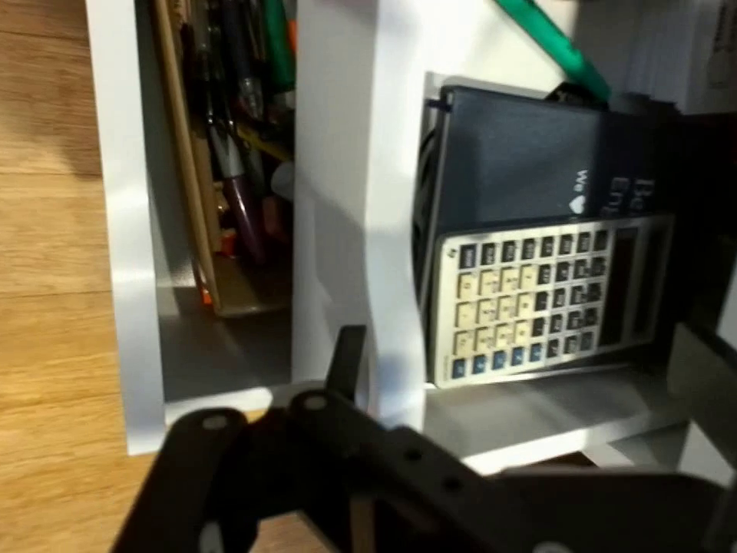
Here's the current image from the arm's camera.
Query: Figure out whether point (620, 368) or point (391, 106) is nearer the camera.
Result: Should be point (391, 106).
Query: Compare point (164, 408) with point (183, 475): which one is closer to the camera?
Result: point (183, 475)
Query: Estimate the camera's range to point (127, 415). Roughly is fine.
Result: Maybe 0.26 m.
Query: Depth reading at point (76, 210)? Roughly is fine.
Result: 0.64 m, roughly.
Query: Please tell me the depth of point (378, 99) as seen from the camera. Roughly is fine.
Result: The depth is 0.16 m.
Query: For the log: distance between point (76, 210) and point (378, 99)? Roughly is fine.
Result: roughly 0.58 m
